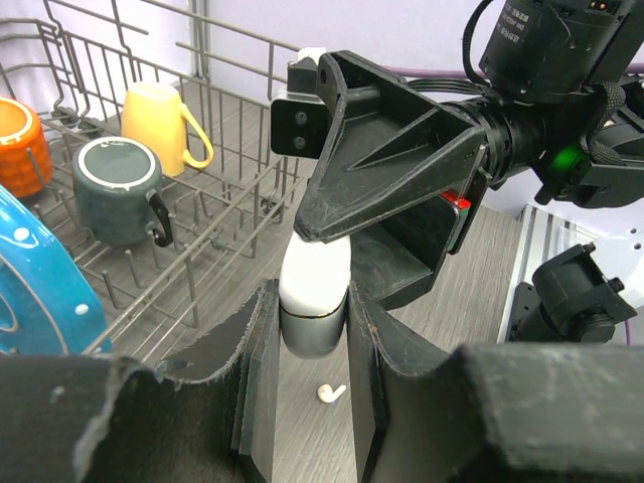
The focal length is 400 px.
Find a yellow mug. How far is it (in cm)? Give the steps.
Location: (155, 115)
Edges: (132, 85), (184, 166)
Size in the image = √((184 − 132)² + (166 − 85)²) = 96 px
Actual size ≈ 11.4 cm
Distance = focal length × actual size ÷ size in the image = 400 × 11.4 ÷ 96 = 47.5 cm
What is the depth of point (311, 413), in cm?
39.3
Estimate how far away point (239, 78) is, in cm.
82.8
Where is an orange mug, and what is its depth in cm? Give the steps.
Location: (25, 171)
Edges: (26, 106), (26, 195)
Size in the image = 195 − 106 = 89 px
Actual size ≈ 10.4 cm
Distance = focal length × actual size ÷ size in the image = 400 × 10.4 ÷ 89 = 46.7 cm
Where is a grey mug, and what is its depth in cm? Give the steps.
Location: (115, 170)
Edges: (110, 137), (128, 244)
Size in the image = √((128 − 110)² + (244 − 137)²) = 109 px
Actual size ≈ 11.6 cm
Distance = focal length × actual size ÷ size in the image = 400 × 11.6 ÷ 109 = 42.6 cm
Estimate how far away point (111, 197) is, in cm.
38.6
